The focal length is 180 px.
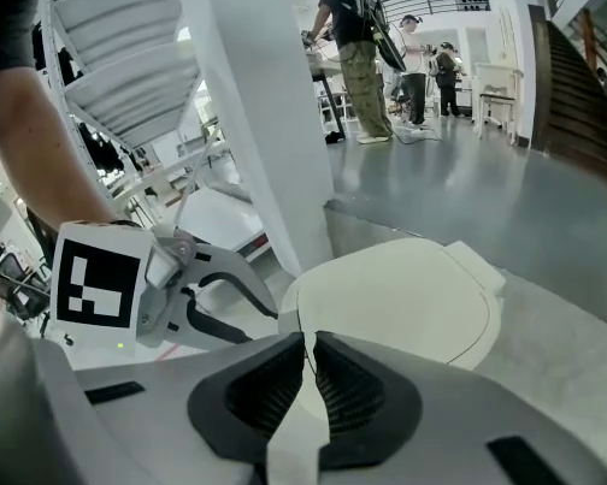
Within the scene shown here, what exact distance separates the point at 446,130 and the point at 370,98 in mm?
1089

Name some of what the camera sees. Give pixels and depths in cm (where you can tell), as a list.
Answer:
- white pillar (246, 110): 39.0 cm
- lid (399, 296)

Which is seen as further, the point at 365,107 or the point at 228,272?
the point at 365,107

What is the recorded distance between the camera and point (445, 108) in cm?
261.7

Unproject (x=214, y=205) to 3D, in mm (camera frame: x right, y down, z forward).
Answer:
(-719, -301, 1378)

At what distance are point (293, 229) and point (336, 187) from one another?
0.315 meters

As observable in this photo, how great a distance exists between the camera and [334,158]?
4.008ft

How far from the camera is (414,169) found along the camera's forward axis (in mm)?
792

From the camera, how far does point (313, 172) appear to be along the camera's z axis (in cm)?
59.2

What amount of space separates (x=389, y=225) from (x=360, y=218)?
9.6cm

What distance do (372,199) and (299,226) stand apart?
28.9 cm

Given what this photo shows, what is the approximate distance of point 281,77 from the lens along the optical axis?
399mm

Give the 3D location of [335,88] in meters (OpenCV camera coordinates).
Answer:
(0.683, -3.389, 3.231)

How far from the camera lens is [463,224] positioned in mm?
436

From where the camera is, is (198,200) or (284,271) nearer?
(284,271)

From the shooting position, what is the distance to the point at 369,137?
1435 mm

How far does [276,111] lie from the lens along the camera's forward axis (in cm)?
43.7

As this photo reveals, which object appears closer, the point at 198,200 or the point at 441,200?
the point at 441,200
